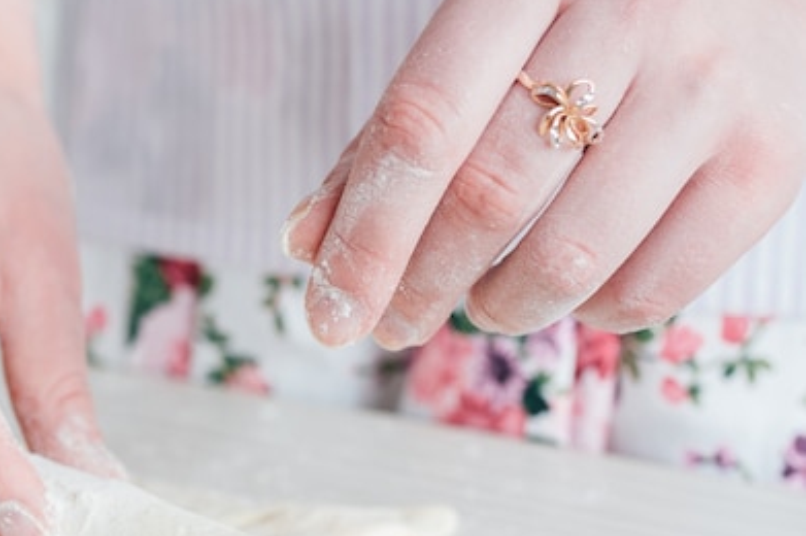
What does the gold ring at x=565, y=112 measure across in meters? 0.016 m.
Need to know how long the gold ring at x=565, y=112 is before moving on. Use meters. 0.023 m.
How far off is the gold ring at x=565, y=112 from whoever took this picture in meters? 0.508 m.
